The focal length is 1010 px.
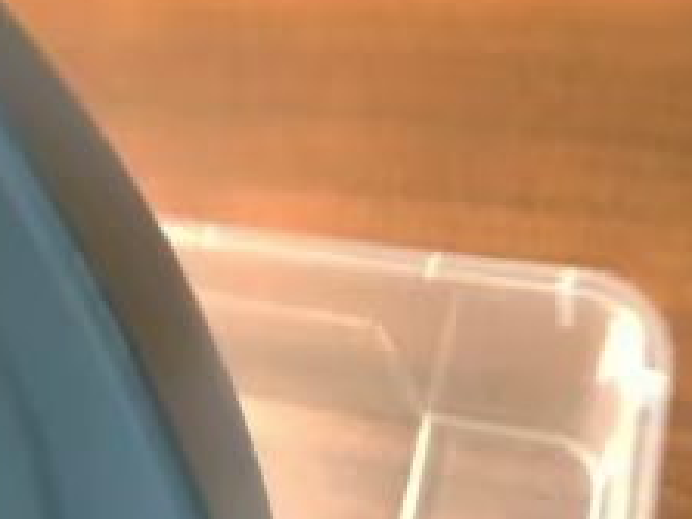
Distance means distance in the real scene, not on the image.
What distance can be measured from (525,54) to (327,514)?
246 millimetres

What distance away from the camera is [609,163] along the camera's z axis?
0.47m

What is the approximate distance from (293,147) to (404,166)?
60mm

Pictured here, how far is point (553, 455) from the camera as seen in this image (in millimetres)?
419

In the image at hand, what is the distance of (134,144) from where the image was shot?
0.54m

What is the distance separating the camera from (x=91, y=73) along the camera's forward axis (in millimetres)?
564

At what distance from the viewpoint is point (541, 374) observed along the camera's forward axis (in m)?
0.34

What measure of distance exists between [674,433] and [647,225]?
94 mm

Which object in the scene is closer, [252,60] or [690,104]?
[690,104]

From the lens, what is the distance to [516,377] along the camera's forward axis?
358mm

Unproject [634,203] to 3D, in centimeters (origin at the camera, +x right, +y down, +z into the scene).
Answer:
(13.0, -2.6, 46.1)

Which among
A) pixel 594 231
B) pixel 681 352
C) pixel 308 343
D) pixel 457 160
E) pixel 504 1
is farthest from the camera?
pixel 504 1

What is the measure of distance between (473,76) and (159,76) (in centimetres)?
17.3

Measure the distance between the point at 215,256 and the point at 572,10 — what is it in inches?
10.34

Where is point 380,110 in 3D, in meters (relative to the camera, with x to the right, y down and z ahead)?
(0.017, -0.076, 0.512)

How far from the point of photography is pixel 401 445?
43.2cm

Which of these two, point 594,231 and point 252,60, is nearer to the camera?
point 594,231

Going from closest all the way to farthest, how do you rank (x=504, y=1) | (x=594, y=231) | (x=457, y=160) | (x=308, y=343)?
(x=308, y=343) → (x=594, y=231) → (x=457, y=160) → (x=504, y=1)

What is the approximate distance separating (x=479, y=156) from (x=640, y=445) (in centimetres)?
22.5

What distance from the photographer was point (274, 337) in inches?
15.91

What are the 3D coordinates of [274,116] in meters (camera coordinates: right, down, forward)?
(-0.038, -0.075, 0.523)

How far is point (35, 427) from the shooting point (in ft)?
0.38

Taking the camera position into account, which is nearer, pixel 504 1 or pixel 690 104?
pixel 690 104
